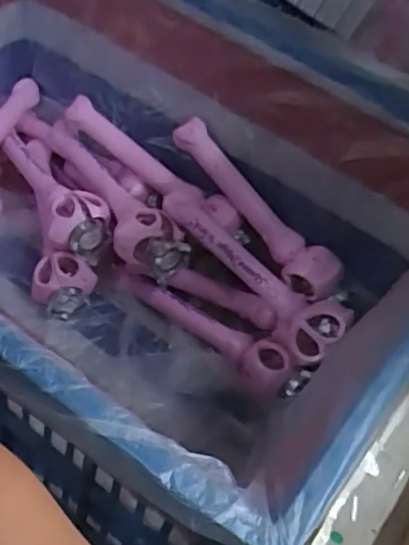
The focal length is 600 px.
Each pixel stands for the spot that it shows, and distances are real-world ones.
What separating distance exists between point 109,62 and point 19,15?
0.517ft

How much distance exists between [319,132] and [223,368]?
0.352 meters

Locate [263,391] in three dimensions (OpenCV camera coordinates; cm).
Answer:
(8.7, 18.6, 91.4)

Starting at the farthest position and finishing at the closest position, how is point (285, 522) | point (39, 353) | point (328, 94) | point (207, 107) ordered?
point (207, 107)
point (328, 94)
point (39, 353)
point (285, 522)

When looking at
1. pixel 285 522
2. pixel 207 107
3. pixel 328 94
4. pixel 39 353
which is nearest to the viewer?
pixel 285 522

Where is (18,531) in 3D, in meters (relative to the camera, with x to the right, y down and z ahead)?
(-0.106, 0.147, 0.314)

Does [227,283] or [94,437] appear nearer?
[94,437]

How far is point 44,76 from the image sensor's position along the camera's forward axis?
1.061 metres

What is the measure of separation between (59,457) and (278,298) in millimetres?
438

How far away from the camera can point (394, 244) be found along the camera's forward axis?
35.97 inches

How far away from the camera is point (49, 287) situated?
2.983ft

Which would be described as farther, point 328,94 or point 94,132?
point 94,132

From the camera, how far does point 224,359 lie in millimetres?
933

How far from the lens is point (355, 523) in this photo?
44.1 cm

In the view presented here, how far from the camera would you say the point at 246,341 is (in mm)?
948

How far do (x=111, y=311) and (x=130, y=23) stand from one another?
41.4 centimetres

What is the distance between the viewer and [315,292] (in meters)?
0.945

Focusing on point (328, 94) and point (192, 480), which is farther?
point (328, 94)

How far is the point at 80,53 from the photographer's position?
3.262ft

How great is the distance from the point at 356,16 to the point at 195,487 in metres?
0.674

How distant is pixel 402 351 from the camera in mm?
520

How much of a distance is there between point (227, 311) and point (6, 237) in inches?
15.39

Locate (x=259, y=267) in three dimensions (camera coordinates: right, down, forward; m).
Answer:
(0.077, 0.001, 0.919)
